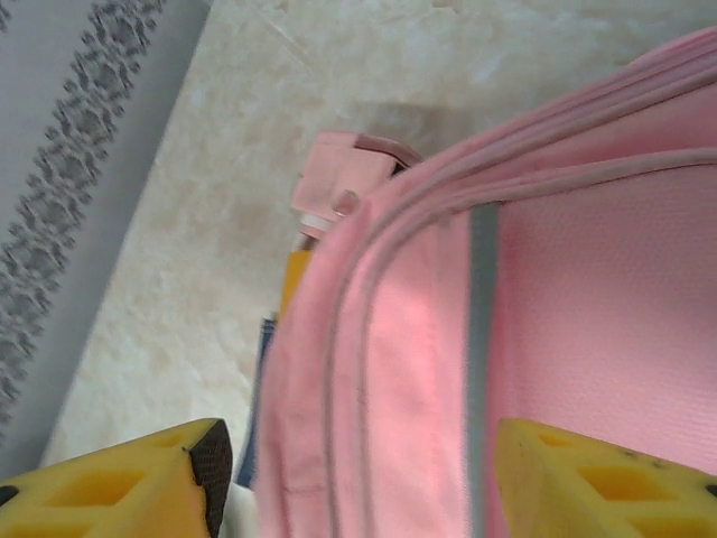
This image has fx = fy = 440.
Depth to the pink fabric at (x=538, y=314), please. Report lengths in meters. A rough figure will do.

approximately 0.14 meters

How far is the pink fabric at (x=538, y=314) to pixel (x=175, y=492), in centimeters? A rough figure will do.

approximately 11 centimeters

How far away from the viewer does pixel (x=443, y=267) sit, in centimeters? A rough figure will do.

approximately 16 centimeters

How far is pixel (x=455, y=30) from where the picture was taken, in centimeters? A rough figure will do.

approximately 34 centimeters

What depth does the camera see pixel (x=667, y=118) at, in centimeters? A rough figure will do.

approximately 13 centimeters

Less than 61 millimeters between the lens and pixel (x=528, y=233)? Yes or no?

no

